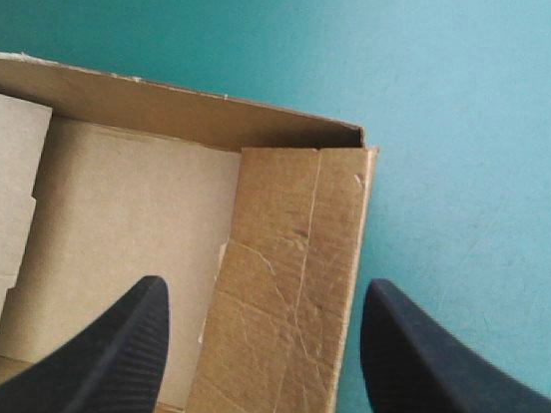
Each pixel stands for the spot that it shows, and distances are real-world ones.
- distance the spot at (77, 218) to the spot at (421, 286): 22.8 centimeters
- sensor-to-spot at (221, 143) distance: 31.1 centimeters
- the spot at (77, 218) distance to camera: 33.1 centimeters
